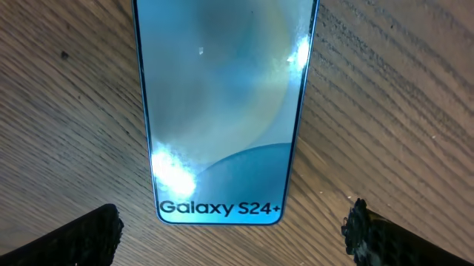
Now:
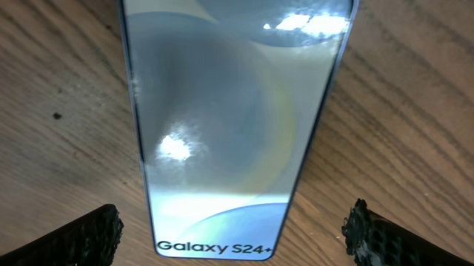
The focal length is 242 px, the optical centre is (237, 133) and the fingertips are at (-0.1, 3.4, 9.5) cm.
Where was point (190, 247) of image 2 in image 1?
[194, 208]
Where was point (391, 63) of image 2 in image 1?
out of view
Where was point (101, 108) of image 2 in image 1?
[107, 45]
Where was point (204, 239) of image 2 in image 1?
[208, 196]
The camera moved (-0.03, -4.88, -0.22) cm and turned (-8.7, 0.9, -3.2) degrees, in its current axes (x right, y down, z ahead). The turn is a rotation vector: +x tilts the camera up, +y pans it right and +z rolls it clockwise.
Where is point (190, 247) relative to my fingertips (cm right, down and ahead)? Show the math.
In image 1: (194, 208)
Lens distortion: small
With the camera's turn undone = (194, 208) rotated by (8.7, -0.9, 3.2) degrees = (189, 167)
Disparity in y = 167 - 247 = -80 px
Pixels from centre = 167 - 133 = 34 px
Depth = (focal length × move down - pixels from centre × move ahead) / disparity = (242 × (-4.88) - 34 × (-0.22)) / (-80) = (-1180.96 - (-7.48)) / (-80) = -1173.48 / (-80) = 14.7 cm
Right of the camera = (x - centre x) × depth / focal length = (190 - 237) × 14.7 / 242 = -2.9 cm
Down from the camera = (y - centre y) × depth / focal length = (247 - 133) × 14.7 / 242 = 6.9 cm
From the fingertips = (right, down, depth) - fingertips = (-2.9, 6.9, 14.7) - (-0.1, 3.4, 9.5) = (-2.8, 3.5, 5.2) cm
Would closing now pinch that exact spot? no
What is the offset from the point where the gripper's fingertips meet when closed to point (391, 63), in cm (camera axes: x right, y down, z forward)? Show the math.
In image 1: out of view, so can't triangulate
Depth by eye ≈ 9.7 cm
Right of the camera = (x - centre x) × depth / focal length = (391 - 237) × 9.7 / 242 = 6.2 cm
Down from the camera = (y - centre y) × depth / focal length = (63 - 133) × 9.7 / 242 = -2.8 cm
From the fingertips = (right, down, depth) - fingertips = (6.2, -2.8, 9.7) - (-0.1, 3.4, 9.5) = (6.3, -6.2, 0.2) cm
Would closing now pinch that exact spot? no
